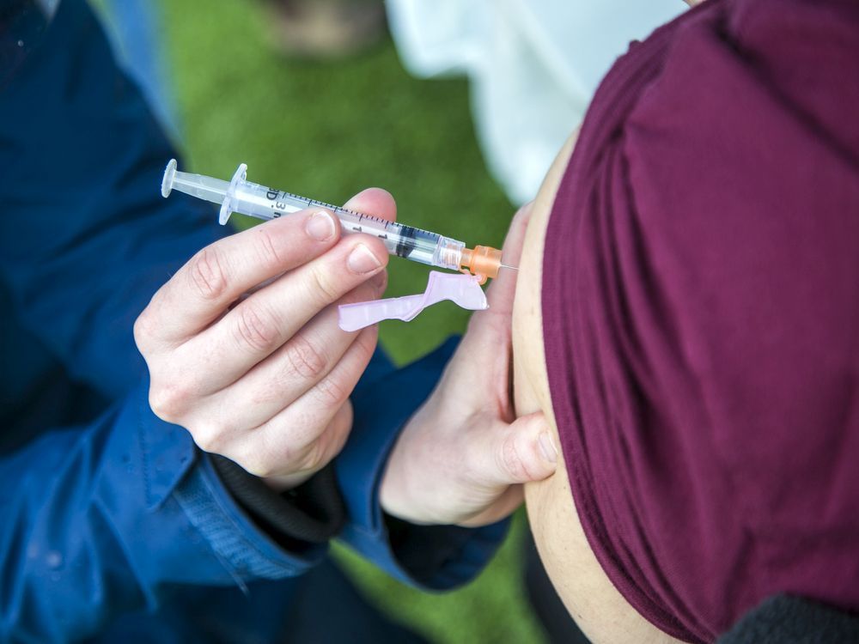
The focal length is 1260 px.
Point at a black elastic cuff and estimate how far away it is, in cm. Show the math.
Position in the image: (289, 506)
Opposite edges: (212, 463), (343, 525)
Apparent span = √((343 − 212)² + (525 − 463)²) = 145 px
Physical span ≈ 4.8 cm
Depth = focal length × physical span ÷ apparent span = 1260 × 4.8 ÷ 145 = 41.7 cm
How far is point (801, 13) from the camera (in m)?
0.285
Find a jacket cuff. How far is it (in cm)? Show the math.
Position in the image: (366, 479)
Opposite edges: (376, 352), (428, 589)
Apparent span = √((428 − 376)² + (589 − 352)²) = 243 px
Physical span ≈ 8.7 cm
Depth = focal length × physical span ÷ apparent span = 1260 × 8.7 ÷ 243 = 45.1 cm
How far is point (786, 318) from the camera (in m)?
0.286
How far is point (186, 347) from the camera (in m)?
0.358
